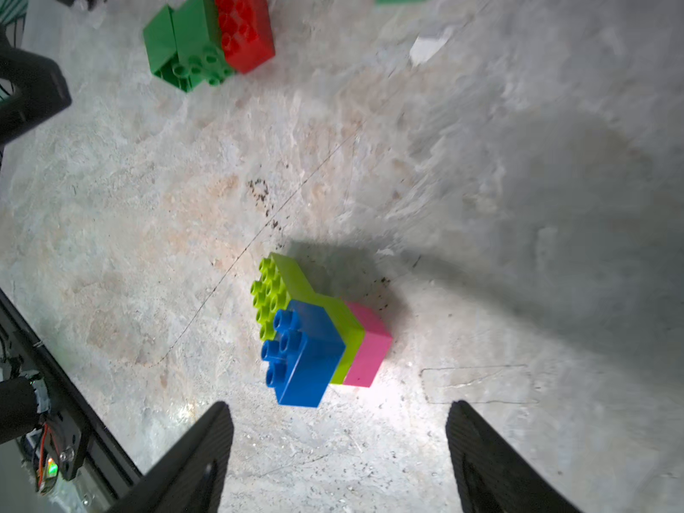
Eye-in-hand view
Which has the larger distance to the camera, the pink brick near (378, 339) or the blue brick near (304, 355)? the pink brick
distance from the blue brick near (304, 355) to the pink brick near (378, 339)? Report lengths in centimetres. 4.8 centimeters
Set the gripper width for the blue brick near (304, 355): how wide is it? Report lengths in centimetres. 3.5 centimeters
